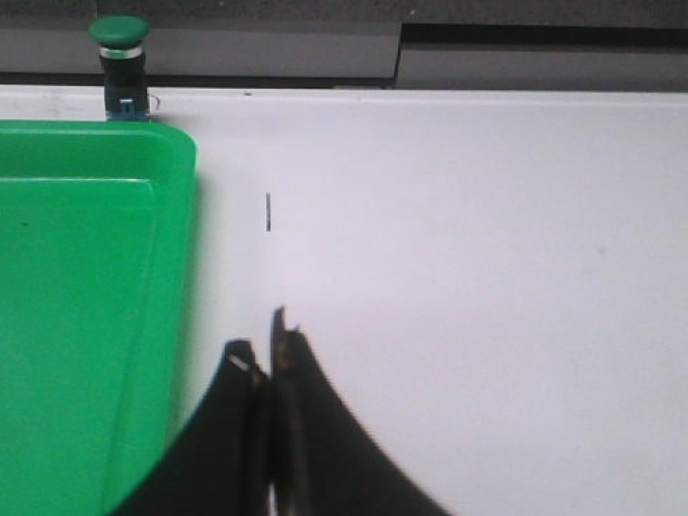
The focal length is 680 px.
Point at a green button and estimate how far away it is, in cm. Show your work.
Pixel: (113, 31)
Edge pixels: (89, 31), (147, 31)
Size in pixels = 147 - 89 = 58 px
Actual size ≈ 3.6 cm
Distance from the camera = focal length * actual size / size in pixels = 680 * 3.6 / 58 = 42.2 cm
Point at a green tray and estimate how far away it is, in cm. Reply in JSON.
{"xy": [2, 260], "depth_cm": 35.7}
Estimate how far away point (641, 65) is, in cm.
53.4
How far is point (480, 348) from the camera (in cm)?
31.5
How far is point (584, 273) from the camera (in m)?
0.359
